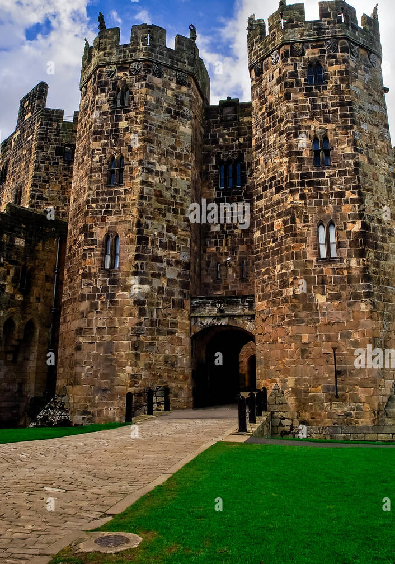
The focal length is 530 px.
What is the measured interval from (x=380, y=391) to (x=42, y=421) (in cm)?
1203

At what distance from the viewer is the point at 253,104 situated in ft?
71.6

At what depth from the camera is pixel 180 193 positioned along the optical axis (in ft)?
73.4

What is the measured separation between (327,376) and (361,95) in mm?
10844

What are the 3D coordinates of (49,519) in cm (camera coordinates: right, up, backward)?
(-176, -282, -661)

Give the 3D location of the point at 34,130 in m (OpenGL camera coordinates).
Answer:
(-9.01, 8.40, -28.90)

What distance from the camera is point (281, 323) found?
62.0 feet

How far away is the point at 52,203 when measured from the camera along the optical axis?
27.9 metres

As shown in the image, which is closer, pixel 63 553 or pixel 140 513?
pixel 63 553

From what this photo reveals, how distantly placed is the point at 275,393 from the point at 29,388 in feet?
37.4

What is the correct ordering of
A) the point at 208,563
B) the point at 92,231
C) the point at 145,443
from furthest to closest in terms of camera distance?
the point at 92,231, the point at 145,443, the point at 208,563

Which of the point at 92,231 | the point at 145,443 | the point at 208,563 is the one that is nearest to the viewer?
the point at 208,563

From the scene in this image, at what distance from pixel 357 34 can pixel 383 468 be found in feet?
57.7

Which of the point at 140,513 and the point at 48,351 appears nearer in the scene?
the point at 140,513

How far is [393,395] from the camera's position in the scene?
1734cm

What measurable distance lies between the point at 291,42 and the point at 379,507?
1853cm

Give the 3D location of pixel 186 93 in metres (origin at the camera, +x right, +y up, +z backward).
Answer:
(-0.53, 8.51, -23.26)

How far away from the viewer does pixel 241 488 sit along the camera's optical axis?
7.91m

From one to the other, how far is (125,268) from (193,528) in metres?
15.2

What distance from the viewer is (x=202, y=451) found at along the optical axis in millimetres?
11090

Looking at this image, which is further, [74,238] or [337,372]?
[74,238]

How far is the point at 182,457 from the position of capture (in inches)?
413

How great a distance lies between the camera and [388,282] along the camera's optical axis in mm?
18577
